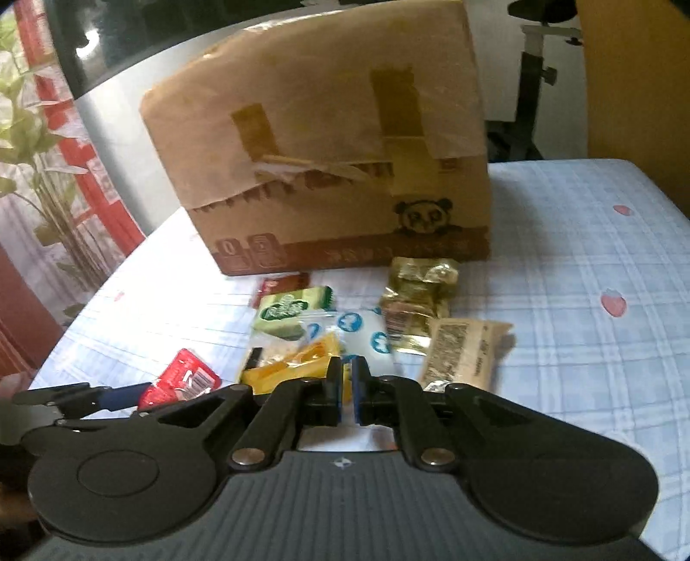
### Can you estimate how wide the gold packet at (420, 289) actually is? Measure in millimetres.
52 millimetres.

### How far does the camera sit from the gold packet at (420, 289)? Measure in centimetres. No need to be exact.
24 centimetres.

